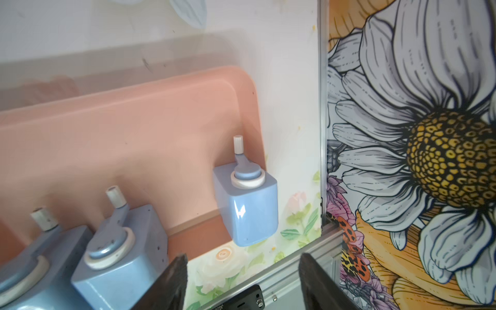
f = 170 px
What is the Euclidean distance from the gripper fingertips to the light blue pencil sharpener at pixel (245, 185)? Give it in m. Roughly 0.078 meters.
